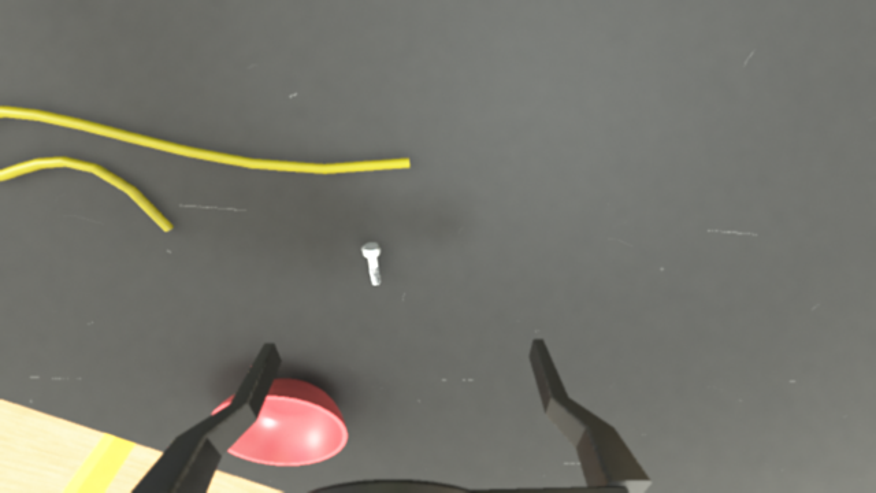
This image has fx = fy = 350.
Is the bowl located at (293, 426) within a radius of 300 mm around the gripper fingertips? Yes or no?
yes
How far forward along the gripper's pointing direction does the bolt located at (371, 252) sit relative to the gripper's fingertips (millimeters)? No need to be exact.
63
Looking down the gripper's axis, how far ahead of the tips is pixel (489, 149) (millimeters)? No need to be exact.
75
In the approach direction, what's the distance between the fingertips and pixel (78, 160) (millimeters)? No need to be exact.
67
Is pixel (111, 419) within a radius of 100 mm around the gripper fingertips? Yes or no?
no
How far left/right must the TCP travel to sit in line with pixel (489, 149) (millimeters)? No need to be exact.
right 39
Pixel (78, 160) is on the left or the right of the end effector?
left
